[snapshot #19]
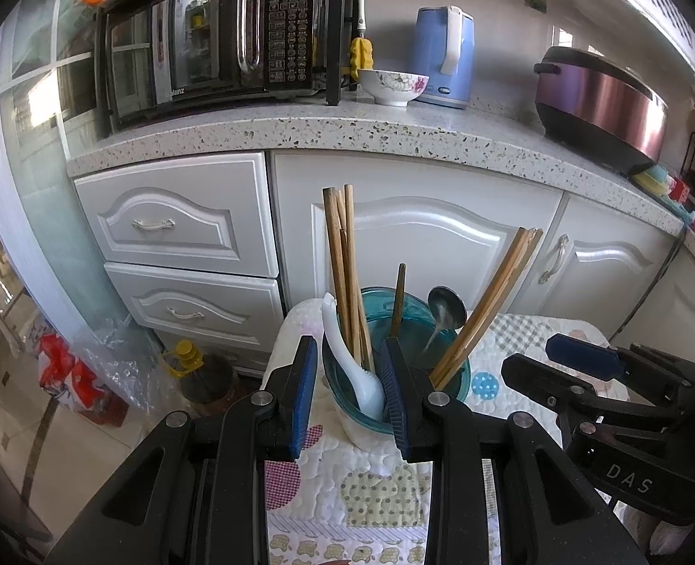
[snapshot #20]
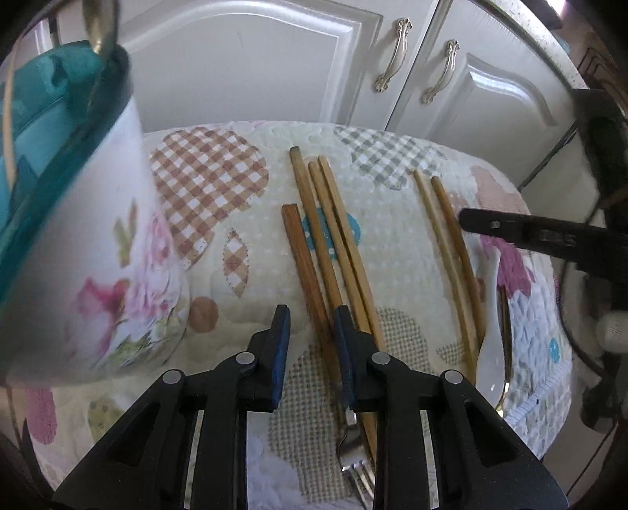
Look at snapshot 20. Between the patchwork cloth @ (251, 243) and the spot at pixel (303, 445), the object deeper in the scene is the patchwork cloth @ (251, 243).
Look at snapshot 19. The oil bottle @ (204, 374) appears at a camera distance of 59.3cm.
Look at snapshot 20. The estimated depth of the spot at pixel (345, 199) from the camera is 17.7cm.
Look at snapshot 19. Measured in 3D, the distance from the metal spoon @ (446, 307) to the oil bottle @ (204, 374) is 59.4cm.
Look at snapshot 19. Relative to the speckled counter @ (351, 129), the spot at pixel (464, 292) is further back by 17.9cm.
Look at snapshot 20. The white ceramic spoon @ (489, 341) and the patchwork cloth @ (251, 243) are 19.1cm apart.
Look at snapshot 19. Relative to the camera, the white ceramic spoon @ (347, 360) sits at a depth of 20.3cm.
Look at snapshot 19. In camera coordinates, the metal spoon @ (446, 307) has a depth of 22.7cm.
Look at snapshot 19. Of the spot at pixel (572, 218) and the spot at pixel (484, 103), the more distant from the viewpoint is the spot at pixel (484, 103).
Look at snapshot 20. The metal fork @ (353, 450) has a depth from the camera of 10.1cm.
